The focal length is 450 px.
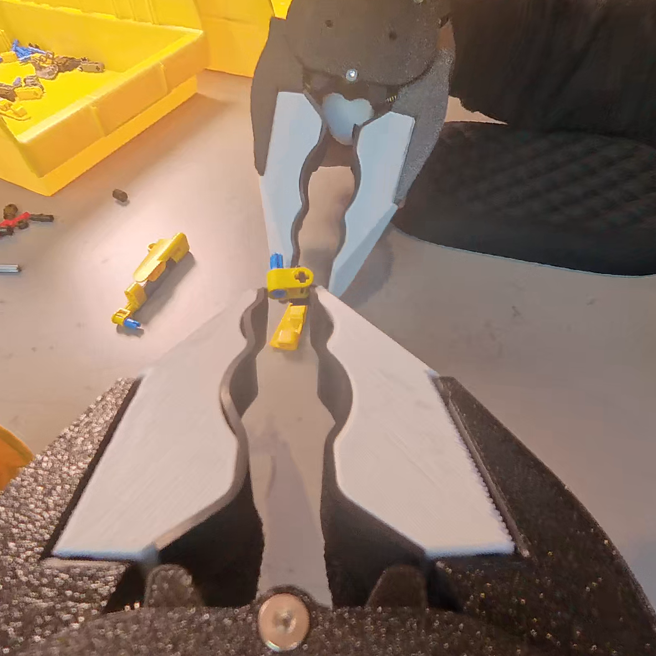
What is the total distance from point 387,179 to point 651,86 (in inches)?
8.68

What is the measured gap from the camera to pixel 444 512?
0.229 ft

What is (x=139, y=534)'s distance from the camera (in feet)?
0.205

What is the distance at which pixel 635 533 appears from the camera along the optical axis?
0.185 metres

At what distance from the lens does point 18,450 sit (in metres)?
0.144

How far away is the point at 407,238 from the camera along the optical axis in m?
0.296

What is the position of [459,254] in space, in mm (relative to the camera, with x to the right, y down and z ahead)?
(80, -45, 286)

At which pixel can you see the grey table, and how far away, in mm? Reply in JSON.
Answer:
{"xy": [484, 354], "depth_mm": 239}

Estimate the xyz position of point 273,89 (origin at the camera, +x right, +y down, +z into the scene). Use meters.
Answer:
(-0.028, -0.116, 0.220)

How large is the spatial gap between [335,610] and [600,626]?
0.109 ft

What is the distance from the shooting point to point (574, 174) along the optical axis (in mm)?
301

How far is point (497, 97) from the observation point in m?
0.323

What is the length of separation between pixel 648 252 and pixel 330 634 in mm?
289

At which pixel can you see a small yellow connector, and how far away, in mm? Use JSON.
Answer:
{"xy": [288, 280], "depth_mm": 147}

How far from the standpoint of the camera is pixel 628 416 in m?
0.217
